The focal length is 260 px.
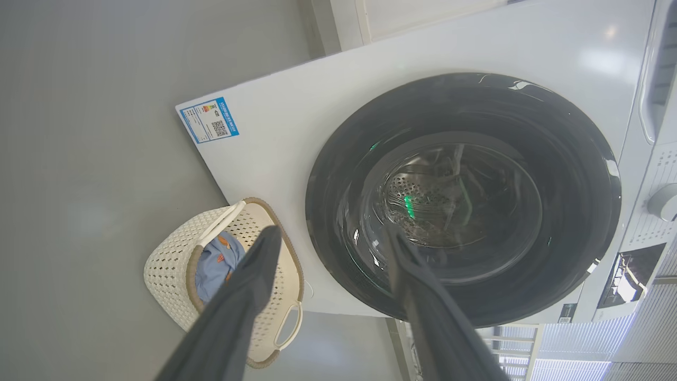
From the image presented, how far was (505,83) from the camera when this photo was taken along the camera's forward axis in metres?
0.292

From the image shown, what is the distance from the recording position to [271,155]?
450 millimetres

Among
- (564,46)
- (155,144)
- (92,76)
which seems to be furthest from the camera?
(155,144)

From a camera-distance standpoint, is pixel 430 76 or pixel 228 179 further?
pixel 228 179

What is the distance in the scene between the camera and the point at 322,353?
0.921m

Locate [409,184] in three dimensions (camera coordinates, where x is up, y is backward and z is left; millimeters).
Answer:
(1, -473, -133)

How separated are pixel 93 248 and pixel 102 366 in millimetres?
154

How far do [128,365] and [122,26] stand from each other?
1.674ft

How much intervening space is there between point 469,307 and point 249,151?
482 mm

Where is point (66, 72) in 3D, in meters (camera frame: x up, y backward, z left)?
(0.147, -0.324, 0.349)

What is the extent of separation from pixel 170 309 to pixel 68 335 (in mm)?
115

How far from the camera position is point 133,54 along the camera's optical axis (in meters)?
0.412

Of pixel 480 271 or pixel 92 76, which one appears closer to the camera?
pixel 92 76

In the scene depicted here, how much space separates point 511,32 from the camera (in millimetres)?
295

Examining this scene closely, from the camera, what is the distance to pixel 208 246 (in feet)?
1.377

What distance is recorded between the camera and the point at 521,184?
392mm

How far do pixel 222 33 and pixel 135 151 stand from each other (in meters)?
0.372

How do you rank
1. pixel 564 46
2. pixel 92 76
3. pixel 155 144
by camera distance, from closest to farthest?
pixel 564 46, pixel 92 76, pixel 155 144

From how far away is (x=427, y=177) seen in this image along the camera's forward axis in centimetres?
45.5

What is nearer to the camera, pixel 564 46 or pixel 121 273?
pixel 564 46

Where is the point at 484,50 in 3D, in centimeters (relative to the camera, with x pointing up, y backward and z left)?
(16.3, -31.0, -18.1)

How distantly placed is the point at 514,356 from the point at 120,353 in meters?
2.053

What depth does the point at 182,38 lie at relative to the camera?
1.654 feet
